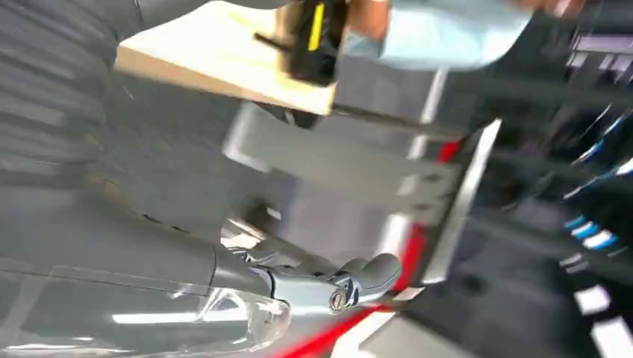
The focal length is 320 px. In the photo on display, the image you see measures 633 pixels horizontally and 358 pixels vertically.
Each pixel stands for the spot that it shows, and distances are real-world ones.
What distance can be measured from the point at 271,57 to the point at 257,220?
1.47 meters

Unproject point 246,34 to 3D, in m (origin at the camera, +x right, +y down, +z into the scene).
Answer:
(-0.115, -0.241, 0.529)

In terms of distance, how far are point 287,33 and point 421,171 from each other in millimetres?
677

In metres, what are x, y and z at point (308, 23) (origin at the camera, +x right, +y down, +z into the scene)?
(-0.014, -0.277, 0.563)

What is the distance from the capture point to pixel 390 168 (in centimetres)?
116.0

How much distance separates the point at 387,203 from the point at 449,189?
220 millimetres

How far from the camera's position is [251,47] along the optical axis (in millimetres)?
543

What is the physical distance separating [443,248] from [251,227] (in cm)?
117.7

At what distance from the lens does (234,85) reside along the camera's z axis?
55.5cm

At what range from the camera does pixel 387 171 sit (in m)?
1.16

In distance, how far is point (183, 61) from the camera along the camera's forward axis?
458 millimetres

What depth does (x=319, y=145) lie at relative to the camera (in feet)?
4.58

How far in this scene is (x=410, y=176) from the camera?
1.10 meters

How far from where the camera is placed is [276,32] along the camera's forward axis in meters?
0.57

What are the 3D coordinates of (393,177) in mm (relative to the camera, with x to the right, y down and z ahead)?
(271, -15, 1139)

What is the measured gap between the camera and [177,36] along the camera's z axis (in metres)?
0.44
